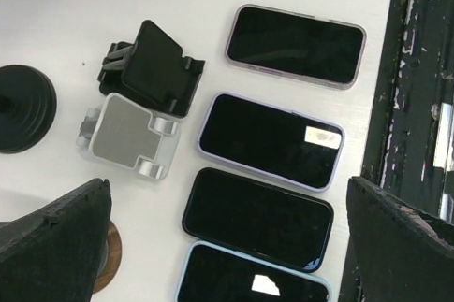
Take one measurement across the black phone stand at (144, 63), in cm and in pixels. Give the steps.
True span ≈ 10.5 cm
Edges: (109, 51), (198, 83)
Span in pixels = √((198 - 109)² + (83 - 51)²) = 95 px
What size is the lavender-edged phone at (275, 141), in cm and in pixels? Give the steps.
True span ≈ 14.9 cm
Edges: (206, 119), (337, 162)
Span in pixels = √((337 - 206)² + (162 - 119)²) = 138 px
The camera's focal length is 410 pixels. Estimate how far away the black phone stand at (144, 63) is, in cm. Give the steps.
Distance from the camera = focal length · true span / span in pixels = 410 · 10.5 / 95 = 45.3 cm
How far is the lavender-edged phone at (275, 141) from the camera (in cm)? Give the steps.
Distance from the camera = focal length · true span / span in pixels = 410 · 14.9 / 138 = 44.3 cm
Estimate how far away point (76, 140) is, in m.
0.481
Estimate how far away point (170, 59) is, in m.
0.429
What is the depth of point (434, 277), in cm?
8.3
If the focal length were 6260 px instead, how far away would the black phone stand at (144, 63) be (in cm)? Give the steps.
Distance from the camera = focal length · true span / span in pixels = 6260 · 10.5 / 95 = 691.9 cm
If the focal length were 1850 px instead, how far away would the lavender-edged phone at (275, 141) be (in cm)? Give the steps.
Distance from the camera = focal length · true span / span in pixels = 1850 · 14.9 / 138 = 199.7 cm
